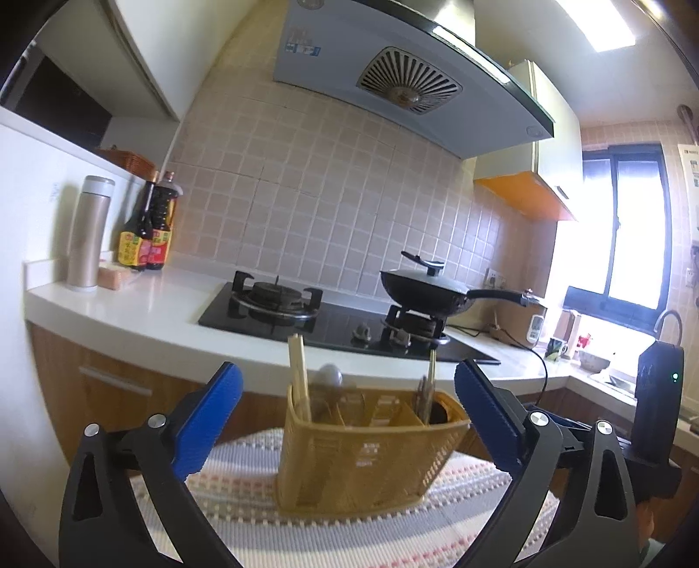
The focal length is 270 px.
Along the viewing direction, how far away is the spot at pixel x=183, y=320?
~37.6 centimeters
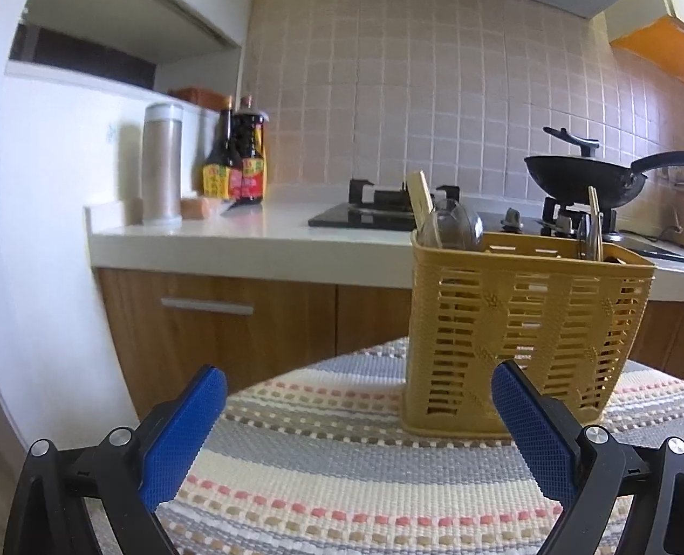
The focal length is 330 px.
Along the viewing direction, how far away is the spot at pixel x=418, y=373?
~21.9 centimeters
